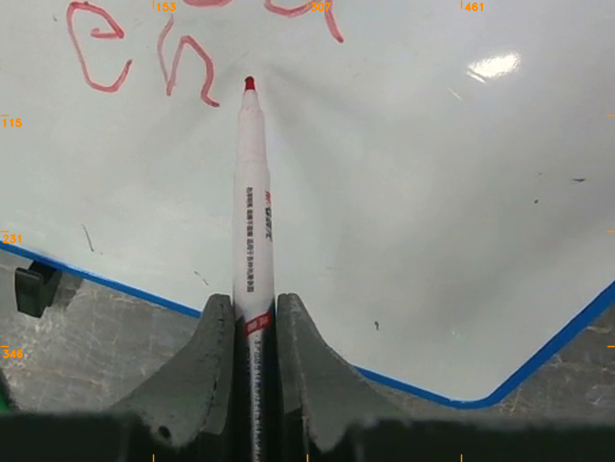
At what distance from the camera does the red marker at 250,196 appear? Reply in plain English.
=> 153mm.
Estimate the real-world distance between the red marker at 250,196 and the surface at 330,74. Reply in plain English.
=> 56mm or so.
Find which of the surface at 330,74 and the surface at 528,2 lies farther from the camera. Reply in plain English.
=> The surface at 330,74 is farther.
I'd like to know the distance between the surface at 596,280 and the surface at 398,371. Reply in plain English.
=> ~103mm
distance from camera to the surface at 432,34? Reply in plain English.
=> Somewhere near 171mm.
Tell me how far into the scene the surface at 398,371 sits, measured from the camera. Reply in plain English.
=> About 285mm from the camera.
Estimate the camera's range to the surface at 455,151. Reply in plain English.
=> It's 195mm away.
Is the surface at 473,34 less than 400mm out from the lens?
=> yep
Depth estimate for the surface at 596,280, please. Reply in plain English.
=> The surface at 596,280 sits about 220mm away.
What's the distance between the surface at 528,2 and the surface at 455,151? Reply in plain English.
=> Somewhere around 51mm.
